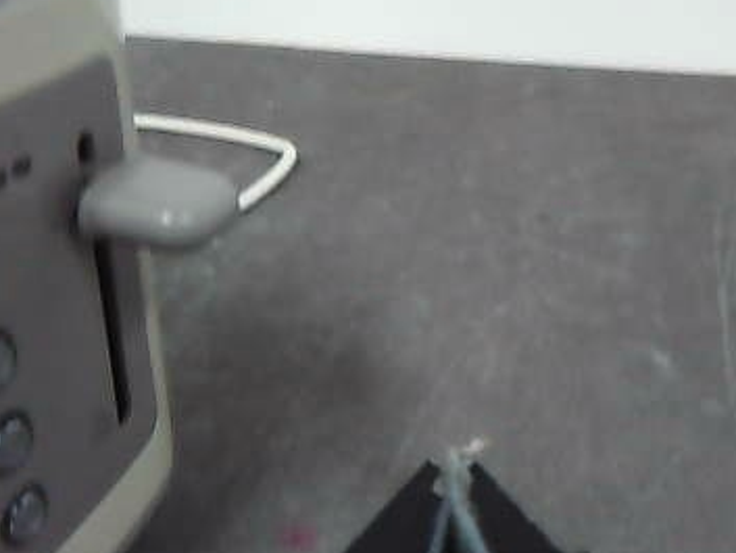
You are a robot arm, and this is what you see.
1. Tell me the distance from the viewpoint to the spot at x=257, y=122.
59.7 cm.
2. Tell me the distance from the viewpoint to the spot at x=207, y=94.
63.6 cm.
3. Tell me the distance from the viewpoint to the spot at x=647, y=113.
63.1 cm.
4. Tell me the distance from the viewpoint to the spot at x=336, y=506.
30.6 cm.
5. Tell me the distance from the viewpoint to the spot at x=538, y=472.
31.8 cm.
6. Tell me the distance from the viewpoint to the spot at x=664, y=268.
44.5 cm.
